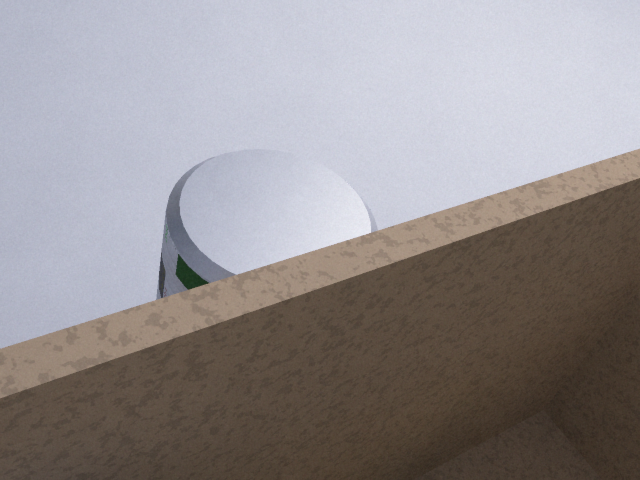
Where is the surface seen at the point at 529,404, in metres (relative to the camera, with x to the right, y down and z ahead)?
(0.093, 0.073, 0.341)

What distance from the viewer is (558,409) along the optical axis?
0.36 meters

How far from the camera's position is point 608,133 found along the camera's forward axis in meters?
0.56

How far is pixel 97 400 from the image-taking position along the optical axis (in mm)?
145

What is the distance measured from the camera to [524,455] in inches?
13.56

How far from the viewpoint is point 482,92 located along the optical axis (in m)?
0.56

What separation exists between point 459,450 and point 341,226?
0.13m

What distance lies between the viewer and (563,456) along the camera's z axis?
349 mm

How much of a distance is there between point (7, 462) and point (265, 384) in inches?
2.32

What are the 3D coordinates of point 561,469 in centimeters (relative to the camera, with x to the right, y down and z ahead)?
(10.8, 10.3, 34.4)

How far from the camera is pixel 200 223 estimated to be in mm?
250

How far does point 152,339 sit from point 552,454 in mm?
258

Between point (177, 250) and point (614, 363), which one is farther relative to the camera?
point (614, 363)

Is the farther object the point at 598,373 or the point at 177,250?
the point at 598,373

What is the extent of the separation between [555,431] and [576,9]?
1.509ft

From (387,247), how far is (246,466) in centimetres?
7.9

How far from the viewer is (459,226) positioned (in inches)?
7.26

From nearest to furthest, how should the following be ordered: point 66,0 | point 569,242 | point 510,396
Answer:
point 569,242 < point 510,396 < point 66,0

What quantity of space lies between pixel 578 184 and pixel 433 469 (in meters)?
0.17

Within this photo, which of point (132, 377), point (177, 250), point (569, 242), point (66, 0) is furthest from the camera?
point (66, 0)

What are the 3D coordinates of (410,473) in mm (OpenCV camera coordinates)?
(37, 95, 313)

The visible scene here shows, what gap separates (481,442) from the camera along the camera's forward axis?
1.124 feet

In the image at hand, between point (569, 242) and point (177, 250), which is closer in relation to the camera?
point (569, 242)
